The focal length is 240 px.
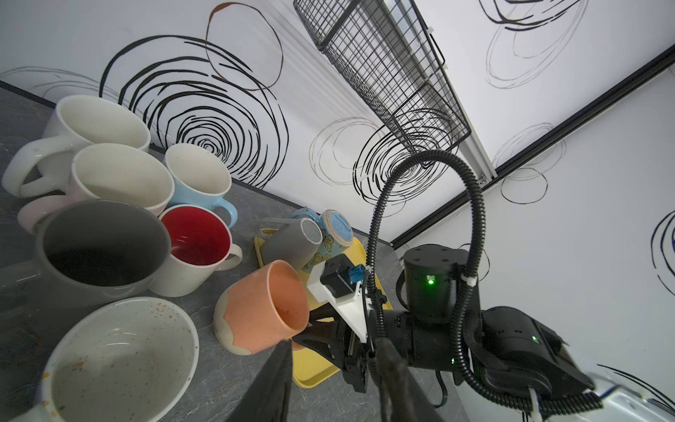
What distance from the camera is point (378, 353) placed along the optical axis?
87 mm

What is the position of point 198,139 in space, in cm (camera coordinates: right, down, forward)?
(-26.8, -13.9, 46.1)

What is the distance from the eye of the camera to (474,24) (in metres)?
0.432

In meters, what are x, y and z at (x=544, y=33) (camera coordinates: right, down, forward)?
(0.430, -0.348, 0.482)

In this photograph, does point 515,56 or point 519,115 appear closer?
point 515,56

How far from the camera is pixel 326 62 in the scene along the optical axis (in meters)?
0.430

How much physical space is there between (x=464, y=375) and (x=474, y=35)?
53.3 cm

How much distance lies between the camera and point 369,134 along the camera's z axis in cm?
57.3

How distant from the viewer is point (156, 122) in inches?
16.37

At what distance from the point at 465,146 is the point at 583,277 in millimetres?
439

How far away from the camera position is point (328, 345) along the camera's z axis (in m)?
0.287

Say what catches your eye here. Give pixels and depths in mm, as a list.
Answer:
- orange mug [262, 310]: 257 mm

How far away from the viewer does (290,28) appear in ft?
1.245

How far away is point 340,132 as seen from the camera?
547 mm

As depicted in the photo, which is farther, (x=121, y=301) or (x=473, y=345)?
(x=473, y=345)

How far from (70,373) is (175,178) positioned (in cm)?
19.0

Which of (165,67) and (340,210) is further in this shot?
(340,210)

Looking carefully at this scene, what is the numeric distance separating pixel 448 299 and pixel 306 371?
264mm
